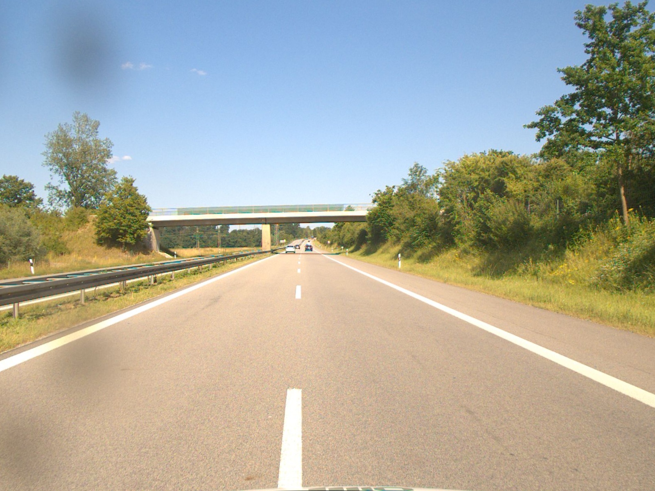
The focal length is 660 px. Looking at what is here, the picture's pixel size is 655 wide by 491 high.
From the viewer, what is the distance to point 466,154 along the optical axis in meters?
55.0

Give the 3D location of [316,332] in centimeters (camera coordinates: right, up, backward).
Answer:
(-20, -144, -1159)

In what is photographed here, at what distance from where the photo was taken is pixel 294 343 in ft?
33.2

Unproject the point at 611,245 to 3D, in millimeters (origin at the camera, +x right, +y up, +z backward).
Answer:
(10992, -1, -25616)

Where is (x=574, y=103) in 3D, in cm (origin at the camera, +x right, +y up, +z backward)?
(1004, 550, -2683)

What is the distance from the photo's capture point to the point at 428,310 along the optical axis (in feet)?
51.0

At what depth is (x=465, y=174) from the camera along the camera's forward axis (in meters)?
51.1

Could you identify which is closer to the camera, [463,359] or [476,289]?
[463,359]

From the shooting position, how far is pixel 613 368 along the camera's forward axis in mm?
8220

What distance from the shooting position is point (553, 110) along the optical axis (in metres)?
25.2

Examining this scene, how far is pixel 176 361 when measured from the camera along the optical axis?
866 centimetres

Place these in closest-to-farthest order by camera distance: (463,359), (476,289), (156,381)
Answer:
(156,381) → (463,359) → (476,289)

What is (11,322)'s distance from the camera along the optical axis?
38.4 ft

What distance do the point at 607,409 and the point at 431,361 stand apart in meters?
2.82

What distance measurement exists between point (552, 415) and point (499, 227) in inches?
1285

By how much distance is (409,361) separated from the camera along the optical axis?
347 inches

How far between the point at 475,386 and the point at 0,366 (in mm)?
5681

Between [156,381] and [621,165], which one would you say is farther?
[621,165]

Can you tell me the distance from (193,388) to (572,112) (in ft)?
73.0

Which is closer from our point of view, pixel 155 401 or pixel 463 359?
pixel 155 401

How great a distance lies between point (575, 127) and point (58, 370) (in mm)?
23452

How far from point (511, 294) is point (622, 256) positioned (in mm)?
5165

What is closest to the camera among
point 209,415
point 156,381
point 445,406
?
point 209,415
